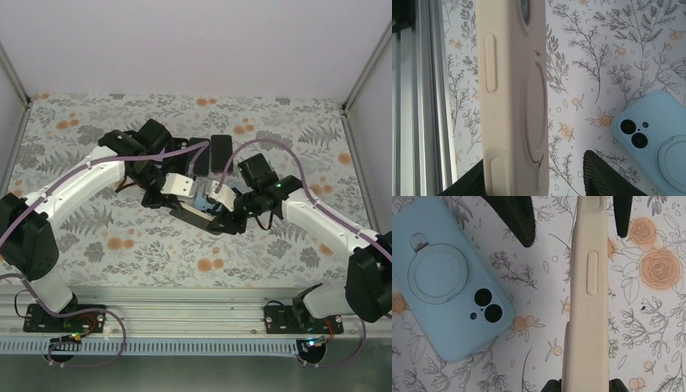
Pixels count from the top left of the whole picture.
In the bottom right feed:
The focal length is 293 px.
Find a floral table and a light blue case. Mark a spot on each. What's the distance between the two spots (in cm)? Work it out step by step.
Floral table: pixel (670, 332), depth ≈ 26.4 cm
Light blue case: pixel (442, 280), depth ≈ 26.5 cm
Gap across the image ≈ 21.2 cm
Depth gap = 26.5 − 26.4 = 0.1 cm
Straight-line distance = √(gap across the image² + depth gap²) = √(21.2² + 0.1²) = 21.2 cm
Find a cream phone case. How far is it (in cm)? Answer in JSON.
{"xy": [591, 263], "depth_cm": 9.8}
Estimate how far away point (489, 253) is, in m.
0.28
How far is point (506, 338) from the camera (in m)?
0.27
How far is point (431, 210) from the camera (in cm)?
27.5
